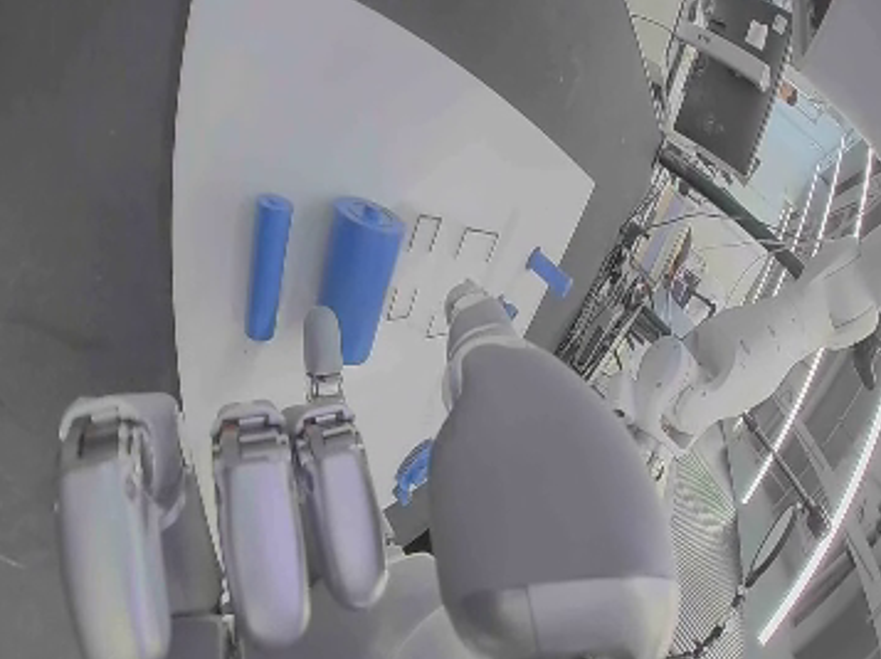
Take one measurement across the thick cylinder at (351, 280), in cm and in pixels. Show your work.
Real span ~ 2.9 cm
Opposite edges: (321, 276), (387, 286)
Apparent span = sqrt((387 - 321)**2 + (286 - 276)**2) = 67 px
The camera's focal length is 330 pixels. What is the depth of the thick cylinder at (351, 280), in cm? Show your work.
Depth = focal length * real span / apparent span = 330 * 2.9 / 67 = 14.3 cm
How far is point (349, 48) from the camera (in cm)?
10.6
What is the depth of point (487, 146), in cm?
18.5
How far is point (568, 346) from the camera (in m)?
0.653
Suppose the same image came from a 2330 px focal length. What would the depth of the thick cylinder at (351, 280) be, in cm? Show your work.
Depth = focal length * real span / apparent span = 2330 * 2.9 / 67 = 100.9 cm
